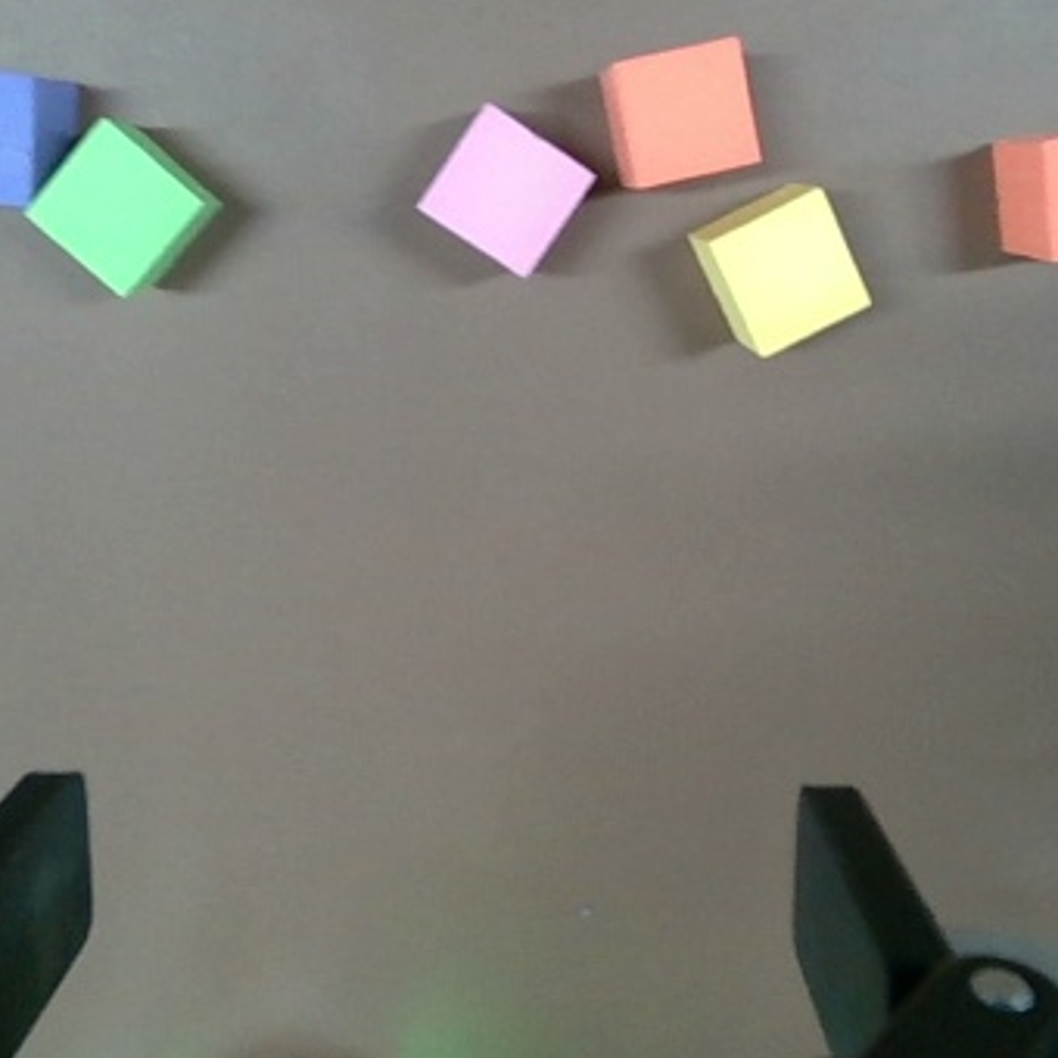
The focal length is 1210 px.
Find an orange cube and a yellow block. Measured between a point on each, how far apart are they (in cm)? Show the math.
Orange cube: pixel (679, 104), depth ~ 56.7 cm
Yellow block: pixel (776, 259), depth ~ 58.3 cm
Gap across the image ~ 8.6 cm
Depth gap = 58.3 - 56.7 = 1.6 cm
Total distance = sqrt(gap across the image**2 + depth gap**2) = sqrt(8.6**2 + 1.6**2) = 8.7 cm
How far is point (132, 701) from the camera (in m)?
0.677
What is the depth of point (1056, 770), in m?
0.701
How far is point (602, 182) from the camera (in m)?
0.634
